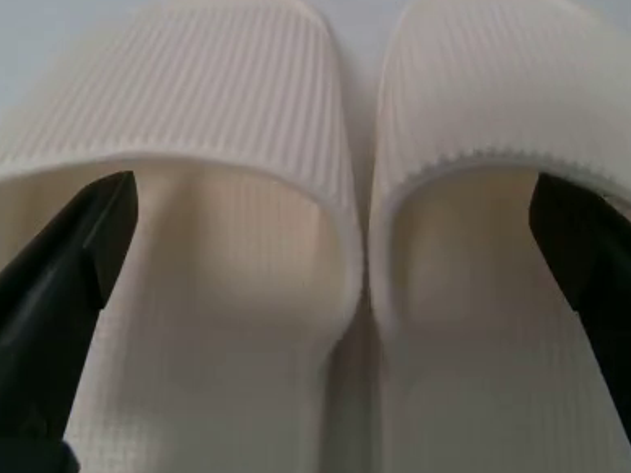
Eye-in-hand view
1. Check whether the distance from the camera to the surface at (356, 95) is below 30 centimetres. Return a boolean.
True
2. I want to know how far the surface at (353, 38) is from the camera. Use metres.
0.215 metres.
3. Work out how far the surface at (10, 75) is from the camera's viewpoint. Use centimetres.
20.4 centimetres.
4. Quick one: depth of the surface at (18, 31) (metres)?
0.215 metres.
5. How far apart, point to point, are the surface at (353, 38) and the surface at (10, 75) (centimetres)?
13.8 centimetres.
